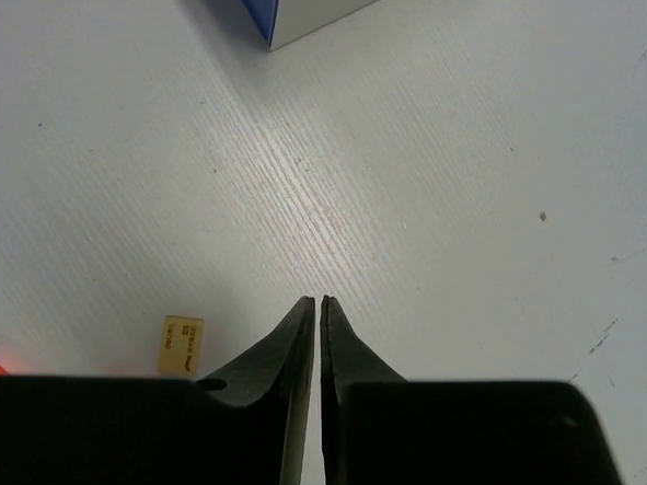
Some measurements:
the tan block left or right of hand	Left.
